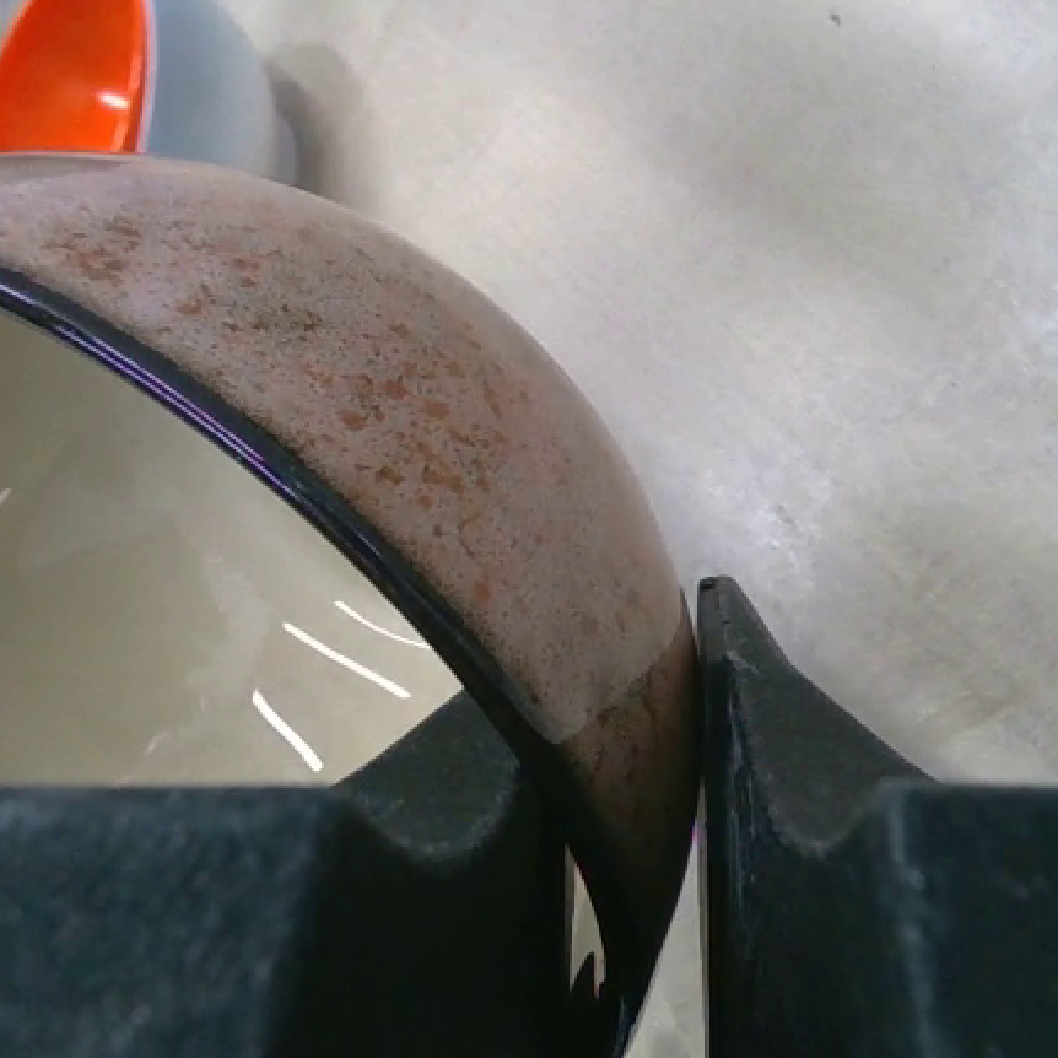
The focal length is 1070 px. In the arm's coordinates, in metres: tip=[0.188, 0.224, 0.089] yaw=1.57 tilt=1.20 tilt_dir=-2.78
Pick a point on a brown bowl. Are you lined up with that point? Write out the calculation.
Brown bowl: at (136, 482)
Spot straight below the gripper: (907, 613)
Gap right in the image ≈ -0.056 m
Gap up in the image ≈ 0.017 m
Image right, in the arm's axes = (cos(yaw), sin(yaw)) = (cos(1.57), sin(1.57)) = (0.001, 1.000)
Image up, in the arm's axes = (-sin(yaw), cos(yaw)) = (-1.000, 0.001)
Move = gap right * image right + gap up * image up = -0.056 * (0.001, 1.000) + 0.017 * (-1.000, 0.001) = (-0.017, -0.056) m
New position = tip + move = (0.188, 0.224) + (-0.017, -0.056) = (0.171, 0.168) m
Distance to move = sqrt((-0.017)^2 + (-0.056)^2) = 0.059 m
Lined up (within 0.02 m)? 0.059 >= 0.02, so no
